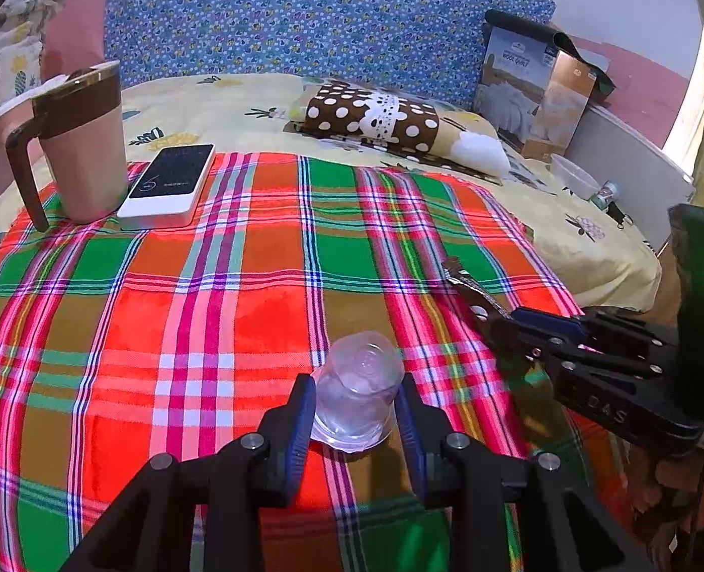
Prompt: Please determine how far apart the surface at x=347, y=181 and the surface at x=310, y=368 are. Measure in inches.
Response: Around 7.3 inches.

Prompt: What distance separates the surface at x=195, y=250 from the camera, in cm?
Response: Around 19.8 centimetres.

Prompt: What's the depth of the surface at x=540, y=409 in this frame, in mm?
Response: Around 162 millimetres.

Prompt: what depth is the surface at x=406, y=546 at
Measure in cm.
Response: Around 10.1 centimetres.

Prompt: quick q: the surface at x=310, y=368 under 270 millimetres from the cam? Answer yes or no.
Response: Yes.

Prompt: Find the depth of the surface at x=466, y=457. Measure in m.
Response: Around 0.067 metres.

